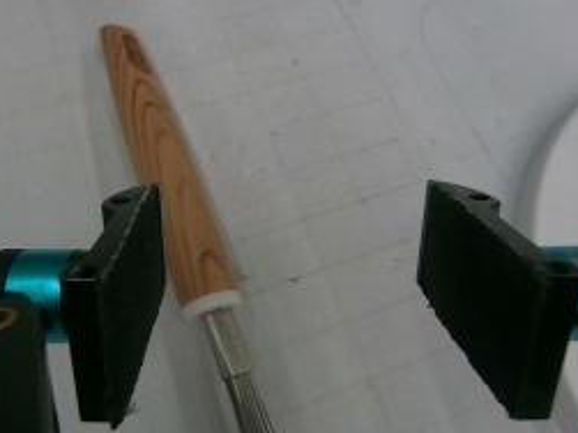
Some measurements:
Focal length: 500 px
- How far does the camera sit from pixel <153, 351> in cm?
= 16.3
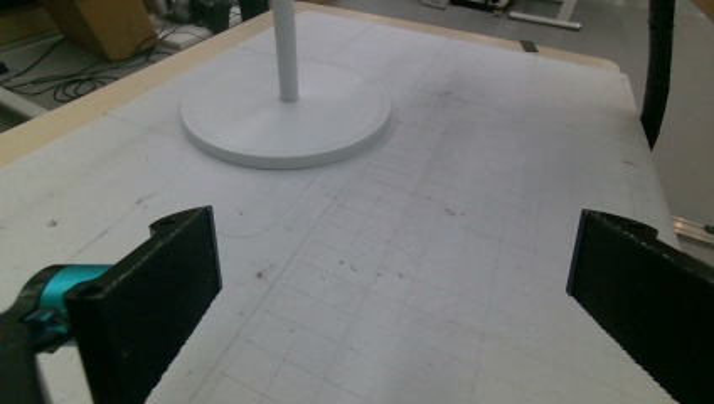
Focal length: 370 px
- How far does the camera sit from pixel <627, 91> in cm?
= 46.5
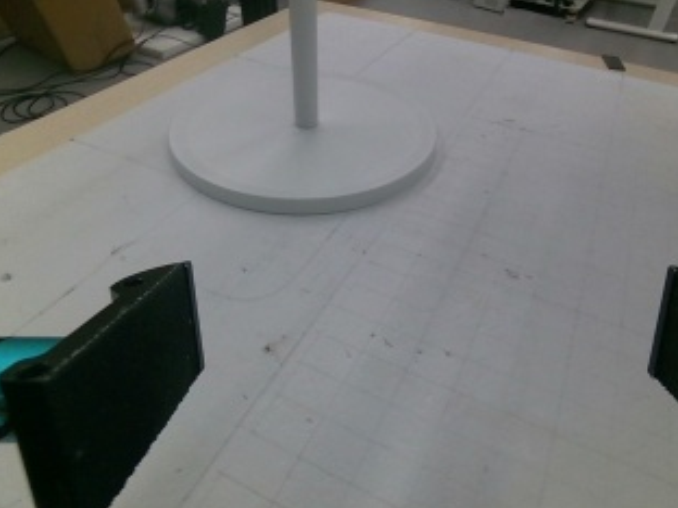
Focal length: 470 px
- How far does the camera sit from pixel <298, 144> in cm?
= 35.9
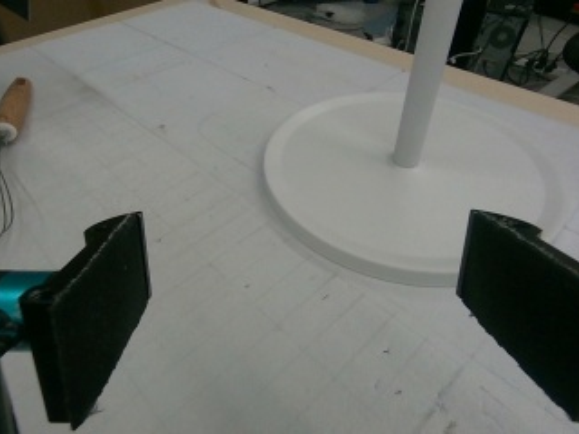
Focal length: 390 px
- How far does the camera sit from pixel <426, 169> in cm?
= 28.4
